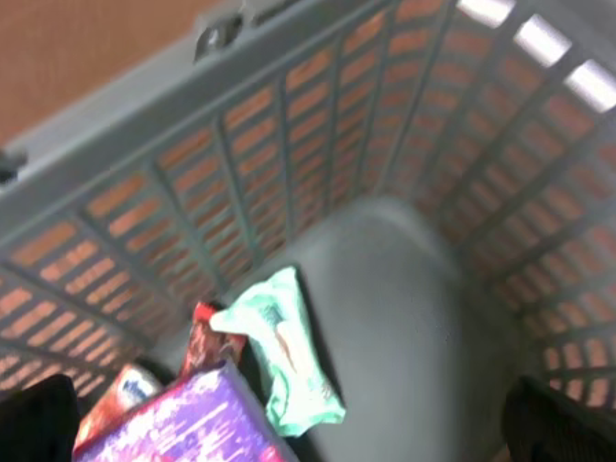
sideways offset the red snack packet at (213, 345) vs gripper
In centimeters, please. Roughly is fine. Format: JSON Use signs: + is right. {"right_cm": -6}
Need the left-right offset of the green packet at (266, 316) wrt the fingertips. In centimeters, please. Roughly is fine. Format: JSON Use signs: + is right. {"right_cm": -2}
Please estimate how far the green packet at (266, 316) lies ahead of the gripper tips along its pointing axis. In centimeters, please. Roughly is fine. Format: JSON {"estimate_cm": 22}
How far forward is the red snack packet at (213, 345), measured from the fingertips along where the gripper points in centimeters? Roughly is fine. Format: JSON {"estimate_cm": 21}
